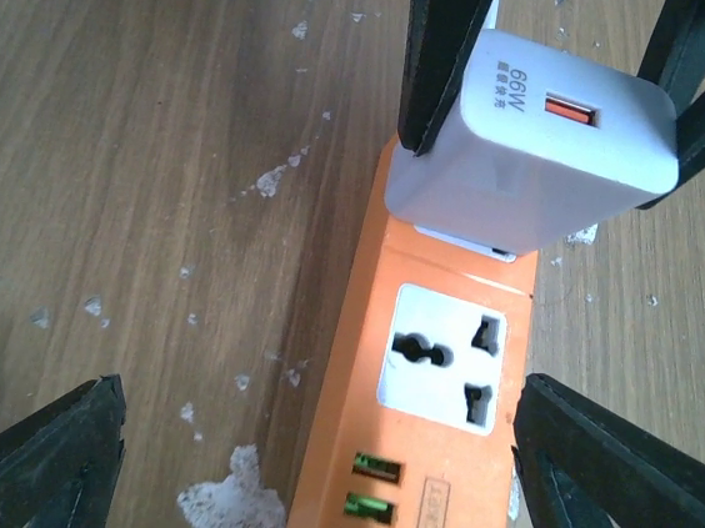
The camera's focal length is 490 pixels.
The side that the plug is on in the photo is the right.
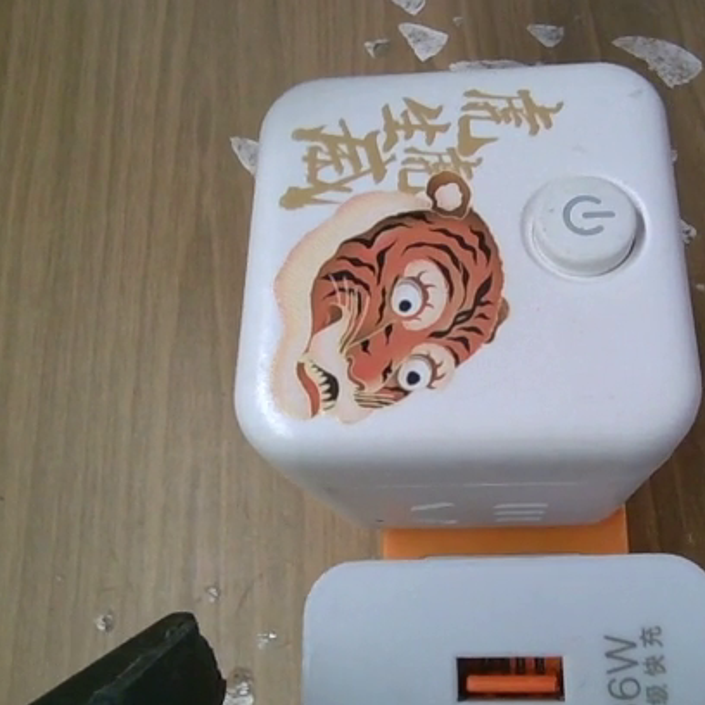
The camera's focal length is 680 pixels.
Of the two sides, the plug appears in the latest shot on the right.
